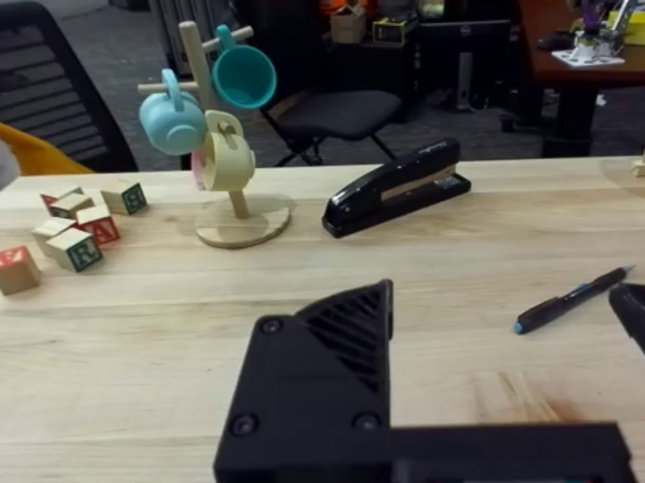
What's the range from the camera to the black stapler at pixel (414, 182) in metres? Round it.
0.54 meters from the camera.
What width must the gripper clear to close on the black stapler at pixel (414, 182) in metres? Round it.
About 0.06 meters, judging by the image.
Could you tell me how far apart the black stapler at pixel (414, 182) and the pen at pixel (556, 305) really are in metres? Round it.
Best guess: 0.21 meters.
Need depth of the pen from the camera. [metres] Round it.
That's 0.40 meters.
